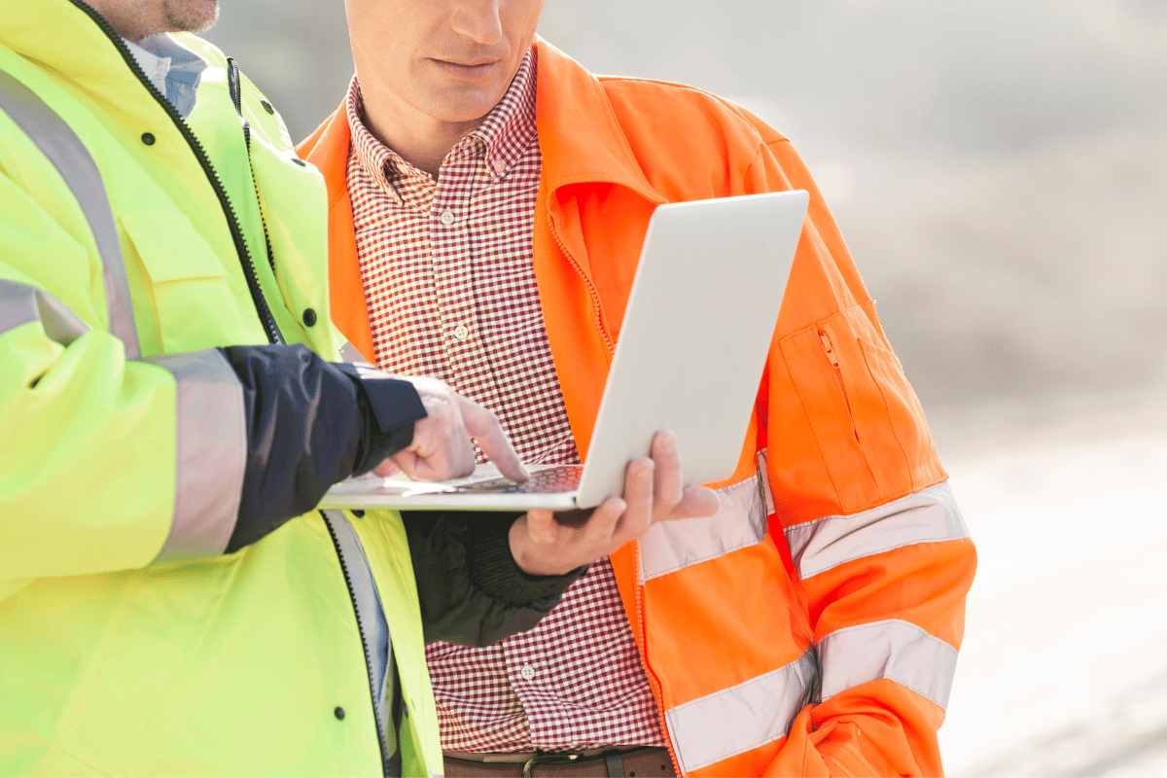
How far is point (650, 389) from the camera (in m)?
3.148
